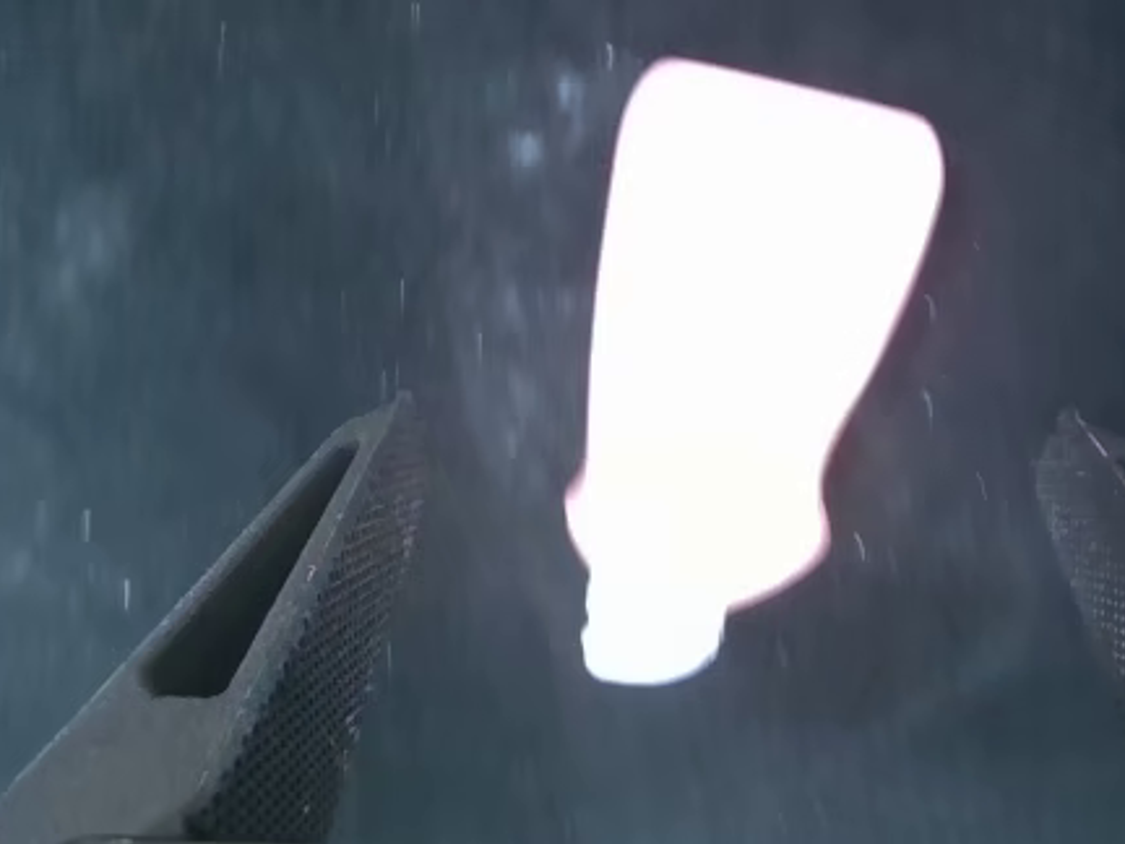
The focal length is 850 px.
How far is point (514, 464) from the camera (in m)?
0.18
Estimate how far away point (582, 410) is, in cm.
17.2
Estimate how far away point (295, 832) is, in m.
0.08
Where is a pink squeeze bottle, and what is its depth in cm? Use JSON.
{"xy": [774, 178], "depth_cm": 12.8}
